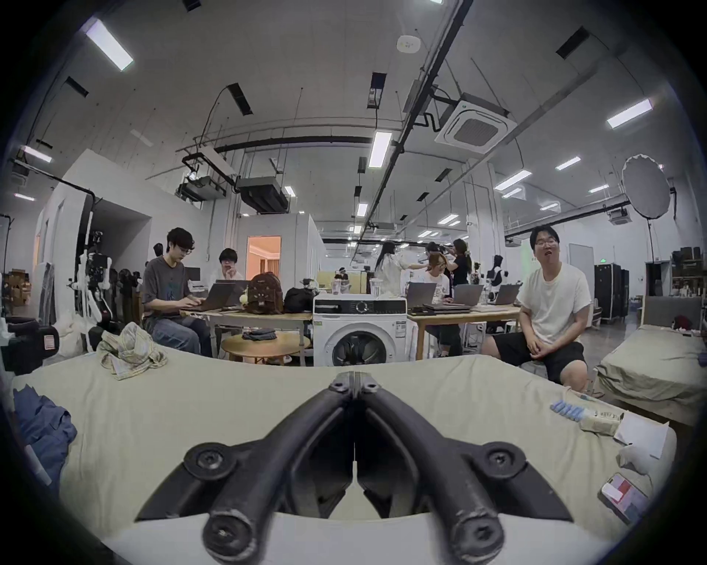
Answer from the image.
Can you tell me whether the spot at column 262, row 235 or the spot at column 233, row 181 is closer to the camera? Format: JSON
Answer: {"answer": "spot at column 233, row 181"}
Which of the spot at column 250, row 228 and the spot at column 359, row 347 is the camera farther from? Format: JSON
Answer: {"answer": "spot at column 250, row 228"}
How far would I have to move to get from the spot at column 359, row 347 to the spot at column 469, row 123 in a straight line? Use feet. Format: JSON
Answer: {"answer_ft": 10.7}
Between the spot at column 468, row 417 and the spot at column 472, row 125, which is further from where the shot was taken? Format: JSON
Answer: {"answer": "spot at column 472, row 125"}
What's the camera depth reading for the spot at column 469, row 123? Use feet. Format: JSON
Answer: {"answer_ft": 7.0}
